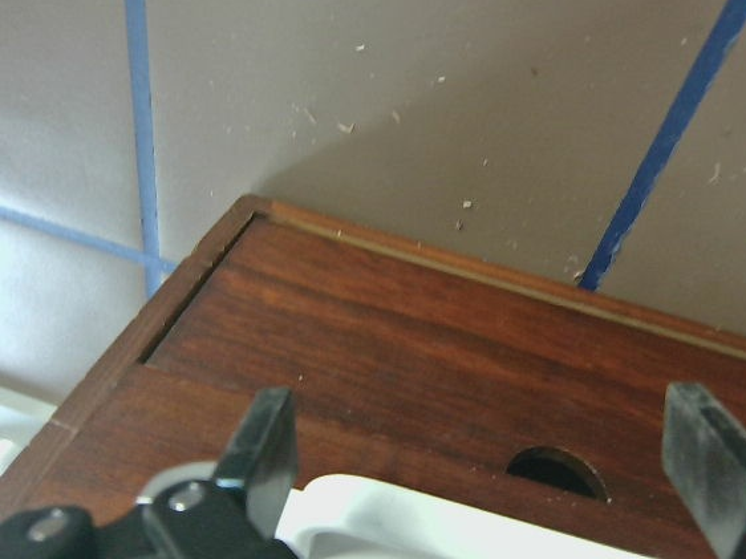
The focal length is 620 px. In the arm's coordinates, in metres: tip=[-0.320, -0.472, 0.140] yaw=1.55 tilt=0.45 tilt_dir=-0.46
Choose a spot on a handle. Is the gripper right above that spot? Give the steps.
Handle: at (438, 521)
Spot straight below the gripper: (530, 142)
Gap right in the picture ~ -0.009 m
Gap up in the picture ~ -0.041 m
Picture right, in the arm's axes = (cos(yaw), sin(yaw)) = (cos(1.55), sin(1.55)) = (0.021, 1.000)
Picture up, in the arm's axes = (-sin(yaw), cos(yaw)) = (-1.000, 0.021)
Move = gap right * picture right + gap up * picture up = -0.009 * (0.021, 1.000) + (-0.041) * (-1.000, 0.021) = (0.041, -0.010) m
Goal = tip + move = (-0.320, -0.472) + (0.041, -0.010) = (-0.279, -0.482) m
Length of the move = sqrt(0.041**2 + (-0.010)**2) = 0.042 m
Lined up (within 0.02 m)? 0.042 >= 0.02, so no
